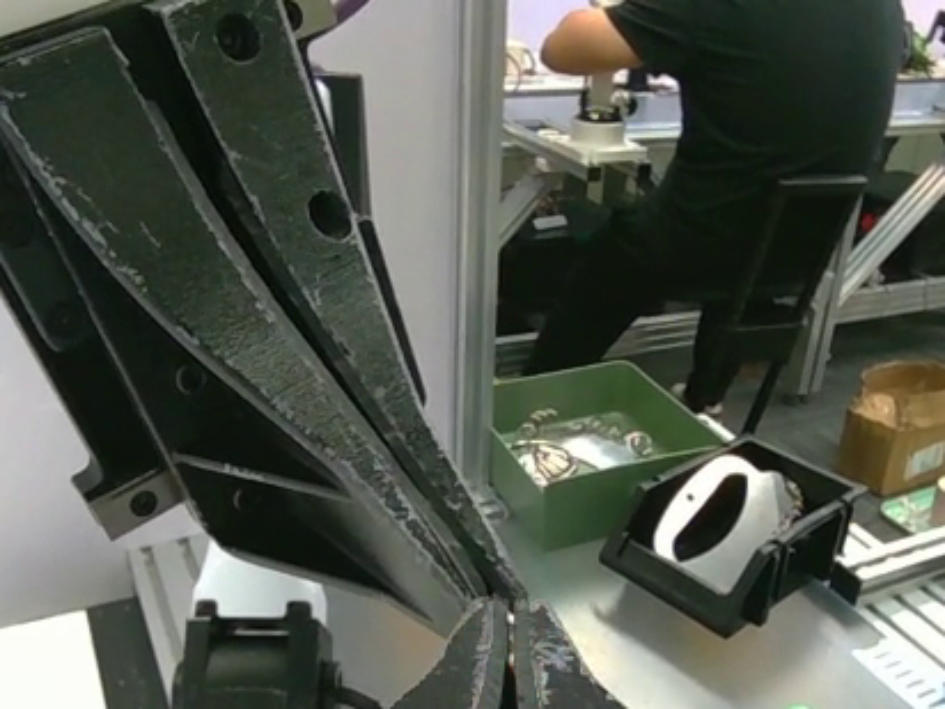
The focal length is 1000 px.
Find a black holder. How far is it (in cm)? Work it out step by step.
Pixel: (794, 558)
Edges: (652, 479), (824, 582)
Span in the image = √((824 - 652)² + (582 - 479)²) = 200 px
True span ≈ 15.9 cm
Distance = focal length · true span / span in the image = 1000 · 15.9 / 200 = 79.5 cm
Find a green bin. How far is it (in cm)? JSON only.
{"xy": [572, 512], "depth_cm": 82.4}
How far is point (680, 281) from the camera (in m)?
2.070
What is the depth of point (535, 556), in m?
0.822
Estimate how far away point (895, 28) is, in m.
1.746
